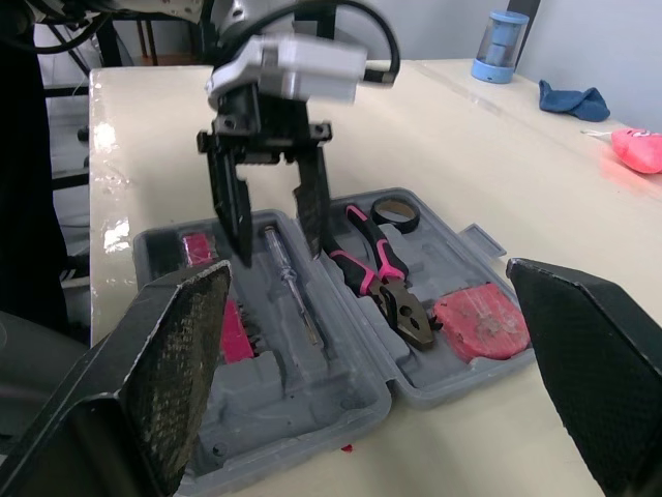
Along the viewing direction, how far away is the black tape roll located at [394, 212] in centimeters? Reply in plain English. That's 36.3 centimeters.
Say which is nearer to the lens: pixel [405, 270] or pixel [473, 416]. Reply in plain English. Looks like pixel [473, 416].
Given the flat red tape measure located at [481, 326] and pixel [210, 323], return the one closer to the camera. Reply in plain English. Pixel [210, 323] is closest.
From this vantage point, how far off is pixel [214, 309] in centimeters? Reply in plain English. Maybe 8.9 centimeters.
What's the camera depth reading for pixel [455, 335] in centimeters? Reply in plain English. Roughly 26.3 centimeters from the viewpoint.
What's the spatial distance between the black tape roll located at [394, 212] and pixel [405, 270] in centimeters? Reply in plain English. They're about 7.7 centimeters apart.
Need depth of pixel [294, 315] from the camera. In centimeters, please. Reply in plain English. Roughly 27.2 centimeters from the viewpoint.
